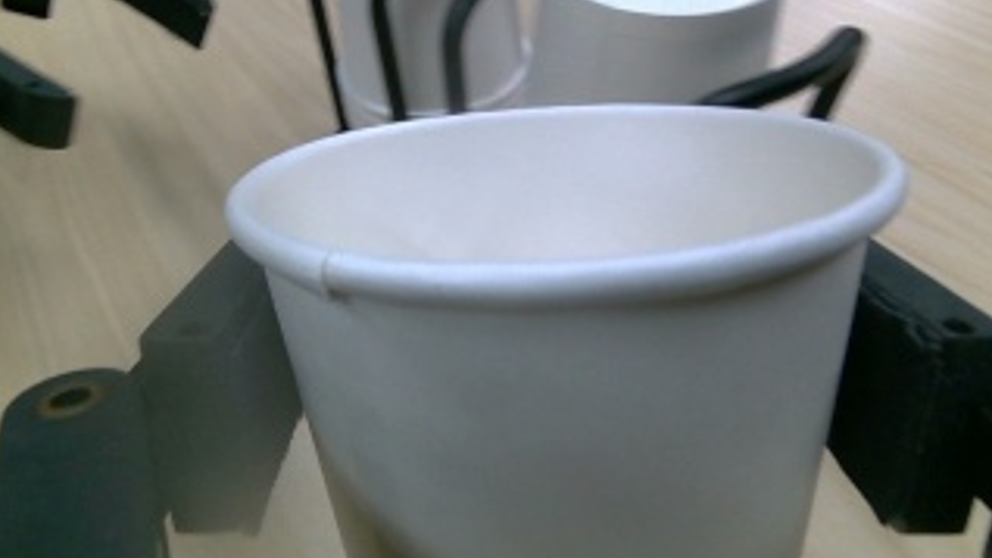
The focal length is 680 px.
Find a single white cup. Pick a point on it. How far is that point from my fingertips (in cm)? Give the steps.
Where the fingertips would meet: at (536, 251), depth: about 11.2 cm
Single white cup: at (572, 338), depth: about 4.9 cm
Ahead = object depth - fingertip depth = 4.9 - 11.2 = -6.3 cm
Right of the fingertips: about -0.2 cm
Down from the fingertips: about 0.3 cm
Total distance = sqrt(ahead^2 + right^2 + down^2) = sqrt((-6.3)^2 + (-0.2)^2 + 0.3^2) = 6.3 cm
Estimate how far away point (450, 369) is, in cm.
5.2
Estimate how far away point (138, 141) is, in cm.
33.8
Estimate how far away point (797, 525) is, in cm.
7.1
